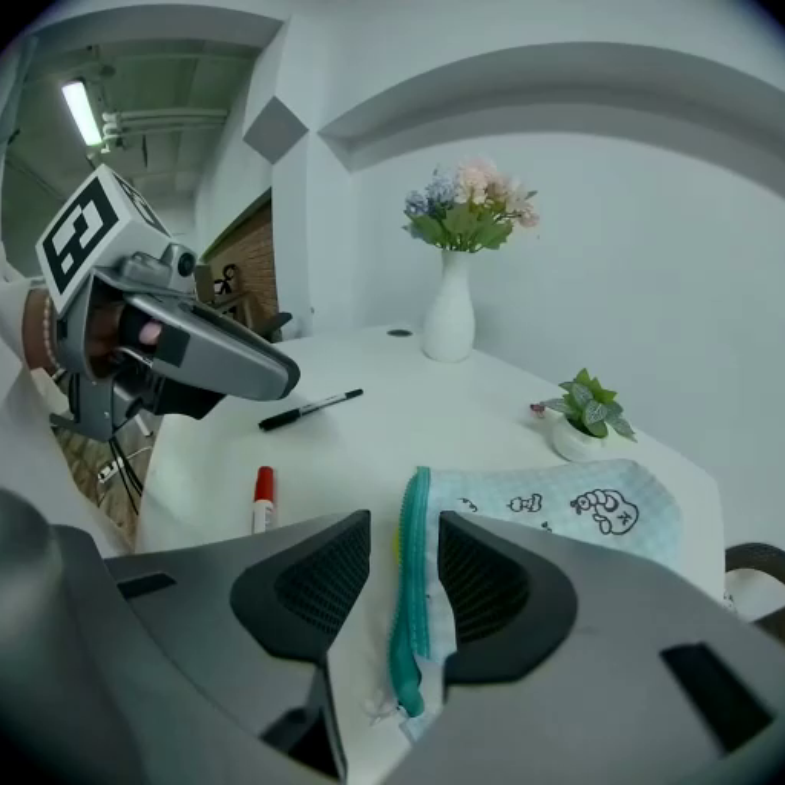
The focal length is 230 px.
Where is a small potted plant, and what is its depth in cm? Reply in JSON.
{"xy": [589, 407], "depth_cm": 19.2}
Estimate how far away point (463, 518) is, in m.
0.096
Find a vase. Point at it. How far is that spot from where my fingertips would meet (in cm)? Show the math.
Where the fingertips would meet: at (389, 506), depth ~ 10.7 cm
Vase: at (449, 322), depth ~ 39.7 cm
Forward = object depth - fingertip depth = 39.7 - 10.7 = 29.0 cm
Right of the fingertips ~ 8.9 cm
Down from the fingertips ~ -18.6 cm
Total distance = sqrt(forward**2 + right**2 + down**2) = sqrt(29.0**2 + 8.9**2 + (-18.6)**2) = 35.6 cm
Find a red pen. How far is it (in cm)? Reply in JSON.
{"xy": [262, 522], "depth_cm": 14.2}
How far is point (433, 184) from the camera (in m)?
0.249
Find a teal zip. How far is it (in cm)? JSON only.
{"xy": [408, 535], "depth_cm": 13.2}
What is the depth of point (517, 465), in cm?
22.2
